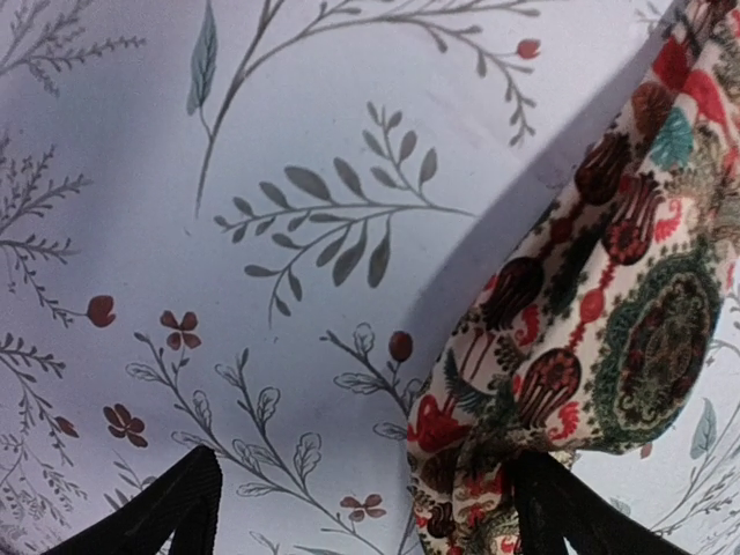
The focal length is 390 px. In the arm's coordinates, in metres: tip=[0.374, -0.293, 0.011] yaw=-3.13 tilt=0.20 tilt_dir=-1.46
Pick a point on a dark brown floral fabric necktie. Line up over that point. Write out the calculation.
Dark brown floral fabric necktie: at (576, 352)
Going straight down, the gripper lands at: (368, 453)
Offset right in the picture ≈ 0.040 m
Offset up in the picture ≈ 0.041 m
Picture right, in the arm's axes = (cos(yaw), sin(yaw)) = (cos(-3.13), sin(-3.13)) = (-1.000, -0.012)
Picture up, in the arm's axes = (-sin(yaw), cos(yaw)) = (0.012, -1.000)
Move = offset right × picture right + offset up × picture up = 0.040 × (-1.000, -0.012) + 0.041 × (0.012, -1.000) = (-0.040, -0.041) m
Target = tip + move = (0.374, -0.293) + (-0.040, -0.041) = (0.334, -0.334) m
Distance to move = √((-0.040)² + (-0.041)²) = 0.057 m
Already lined up (within 0.02 m)? 0.057 ≥ 0.02, so no
